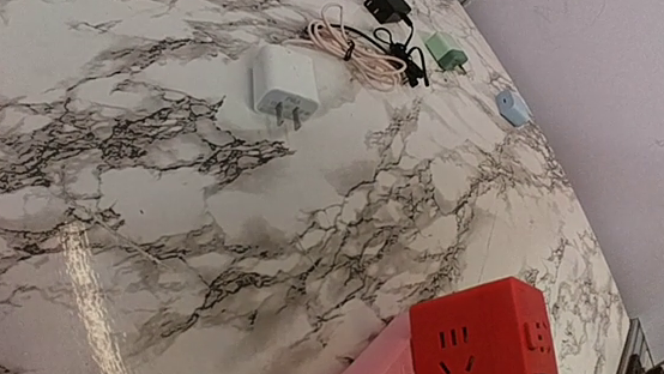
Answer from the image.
<question>To focus on the black adapter seen at (385, 5) instead of the white square socket adapter seen at (284, 73), should a photographer set the lens nearer or farther?</question>
<answer>farther</answer>
<question>Scanning the image left to right, which of the black adapter seen at (385, 5) or the white square socket adapter seen at (284, 73) would the arm reach last?</question>
<answer>the black adapter</answer>
<question>Considering only the black adapter seen at (385, 5) and the red cube socket seen at (481, 338), is the black adapter seen at (385, 5) in the background or the foreground?</question>
<answer>the background</answer>
<question>To widen the gap between the black adapter seen at (385, 5) and the white square socket adapter seen at (284, 73) by moving only the white square socket adapter seen at (284, 73), should it be shoved left or right in the image?</question>
<answer>left</answer>
<question>Suppose the image is a map with north at the bottom. Is the black adapter seen at (385, 5) north of the red cube socket seen at (481, 338)?</question>
<answer>no</answer>
<question>Suppose the lens is sharp at the distance of the white square socket adapter seen at (284, 73). Is the red cube socket seen at (481, 338) blurry from being in front of the focus or behind the focus?</question>
<answer>in front of the focus</answer>
